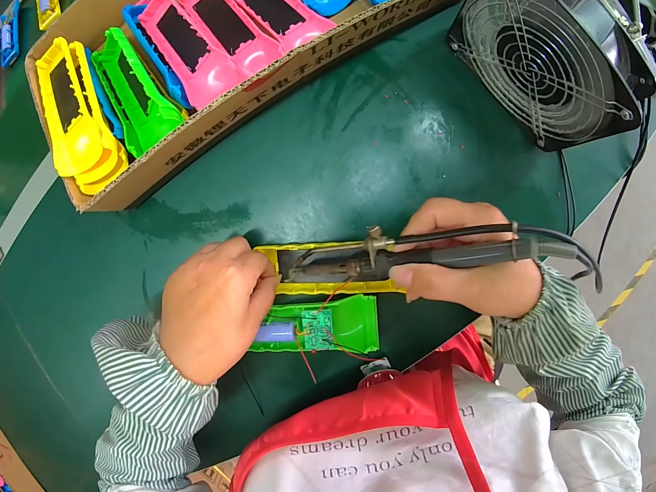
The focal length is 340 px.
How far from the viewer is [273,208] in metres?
0.298

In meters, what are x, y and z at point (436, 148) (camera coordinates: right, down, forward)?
(0.100, -0.089, 0.288)

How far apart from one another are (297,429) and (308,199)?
196 millimetres

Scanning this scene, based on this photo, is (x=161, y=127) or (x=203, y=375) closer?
(x=203, y=375)

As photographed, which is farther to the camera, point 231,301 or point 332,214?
point 332,214

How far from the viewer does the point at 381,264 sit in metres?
0.227

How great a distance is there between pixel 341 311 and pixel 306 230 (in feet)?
0.262

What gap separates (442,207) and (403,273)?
0.048 meters

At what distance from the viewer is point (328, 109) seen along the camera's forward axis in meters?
0.286

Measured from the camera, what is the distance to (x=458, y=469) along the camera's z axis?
0.186m

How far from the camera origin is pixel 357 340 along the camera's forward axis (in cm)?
29.6

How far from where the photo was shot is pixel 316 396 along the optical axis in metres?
0.317

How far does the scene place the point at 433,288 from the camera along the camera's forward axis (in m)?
0.202

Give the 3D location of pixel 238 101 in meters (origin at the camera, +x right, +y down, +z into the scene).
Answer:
(-0.066, -0.108, 0.227)

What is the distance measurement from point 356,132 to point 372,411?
23.4 cm

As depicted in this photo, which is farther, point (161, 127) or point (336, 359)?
point (336, 359)

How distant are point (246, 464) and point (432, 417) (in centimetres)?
14.9

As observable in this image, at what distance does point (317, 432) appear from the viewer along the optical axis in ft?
0.754

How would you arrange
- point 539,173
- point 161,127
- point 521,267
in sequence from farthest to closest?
point 539,173 > point 161,127 > point 521,267

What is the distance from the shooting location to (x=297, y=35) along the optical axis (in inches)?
10.31

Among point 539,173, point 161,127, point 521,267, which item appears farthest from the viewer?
point 539,173

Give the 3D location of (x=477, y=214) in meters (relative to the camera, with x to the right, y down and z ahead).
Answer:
(0.095, -0.019, 0.195)

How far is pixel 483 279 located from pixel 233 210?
0.219 meters
